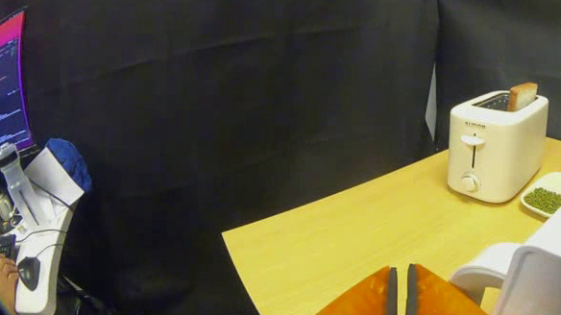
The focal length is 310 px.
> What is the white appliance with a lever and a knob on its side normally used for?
Toasting bread.
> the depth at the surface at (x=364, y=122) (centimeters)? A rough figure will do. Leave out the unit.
89
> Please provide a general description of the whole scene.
A light wooden table stands before a black cloth backdrop, with a white toaster, a small dish of green contents and other white items towards its right side. Orange and dark gripper parts appear at the bottom edge. On the far left, part of a screen and a cluttered white desk are visible, with a person's hand at the edge.
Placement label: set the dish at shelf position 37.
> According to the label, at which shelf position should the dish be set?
The dish should be set at shelf position 37.
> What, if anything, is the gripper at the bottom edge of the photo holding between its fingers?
Nothing visible.
